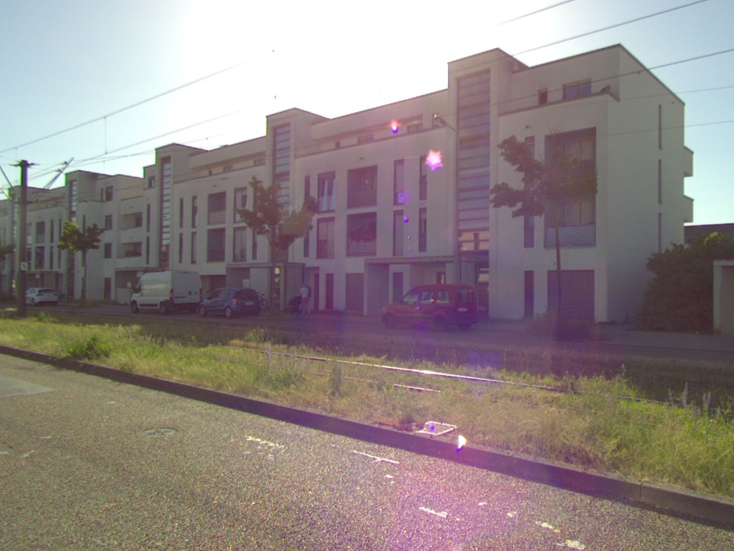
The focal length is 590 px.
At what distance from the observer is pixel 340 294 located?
119 feet

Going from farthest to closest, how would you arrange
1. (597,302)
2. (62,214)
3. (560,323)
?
(62,214)
(597,302)
(560,323)

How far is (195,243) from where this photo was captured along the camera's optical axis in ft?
158

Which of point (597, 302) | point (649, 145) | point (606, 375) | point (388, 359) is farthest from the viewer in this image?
point (649, 145)

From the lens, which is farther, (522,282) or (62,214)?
(62,214)

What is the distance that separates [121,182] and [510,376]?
58.5m

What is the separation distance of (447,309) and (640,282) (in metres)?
12.3

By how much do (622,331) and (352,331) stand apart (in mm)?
10000

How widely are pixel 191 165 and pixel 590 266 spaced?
3675cm

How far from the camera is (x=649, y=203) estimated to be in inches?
1139

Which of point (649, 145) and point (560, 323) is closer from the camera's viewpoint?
point (560, 323)

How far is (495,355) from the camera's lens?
1399 cm

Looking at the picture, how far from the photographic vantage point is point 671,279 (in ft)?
73.0

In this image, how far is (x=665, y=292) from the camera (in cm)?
2132

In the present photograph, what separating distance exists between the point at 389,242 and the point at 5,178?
61.1ft

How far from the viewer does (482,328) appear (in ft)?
76.1

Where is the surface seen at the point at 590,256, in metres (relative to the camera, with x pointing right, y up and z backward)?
(9.84, 0.81, -25.31)

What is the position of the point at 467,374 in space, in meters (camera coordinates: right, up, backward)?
(1.79, -1.70, -10.32)

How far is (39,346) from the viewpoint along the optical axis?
13056 mm

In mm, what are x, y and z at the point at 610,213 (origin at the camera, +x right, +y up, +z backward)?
(10624, 2622, -25005)

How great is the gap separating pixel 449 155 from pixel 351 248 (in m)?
8.58

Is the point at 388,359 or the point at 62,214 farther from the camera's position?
the point at 62,214

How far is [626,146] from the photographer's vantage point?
2660cm
